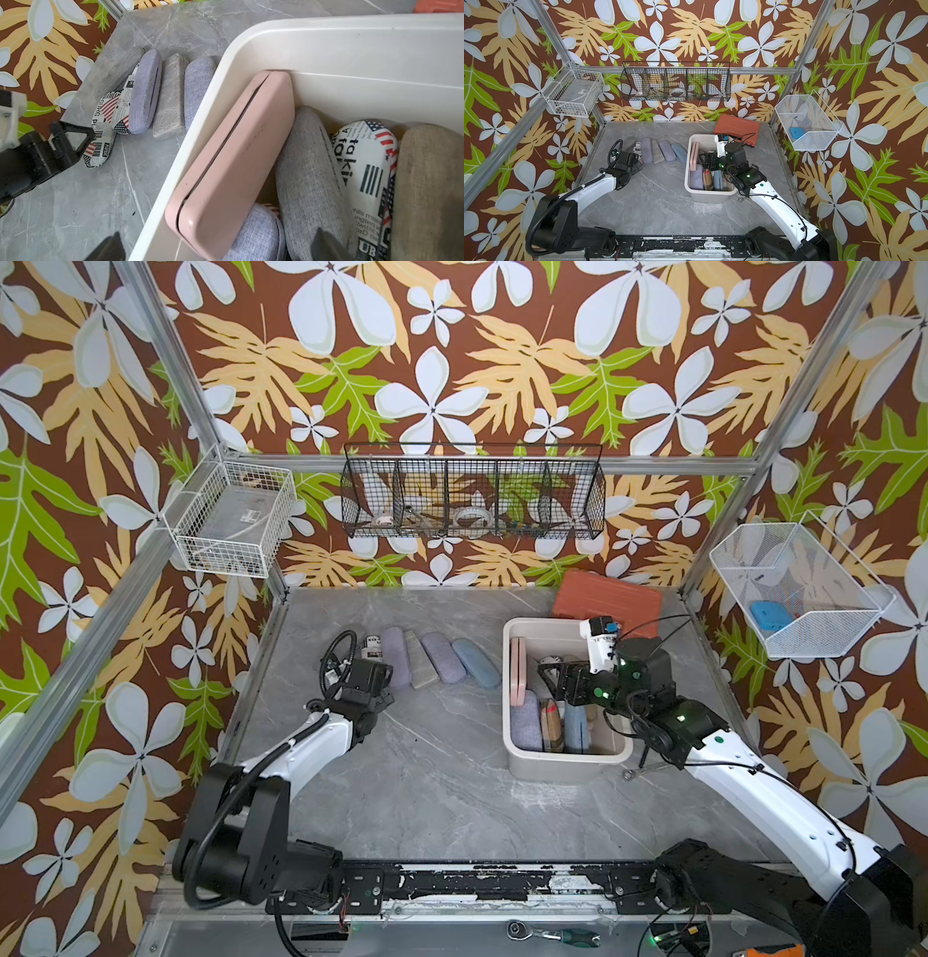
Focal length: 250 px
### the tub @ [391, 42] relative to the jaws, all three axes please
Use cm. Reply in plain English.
Approximately 12.9 cm right, 4.9 cm up and 11.6 cm forward.

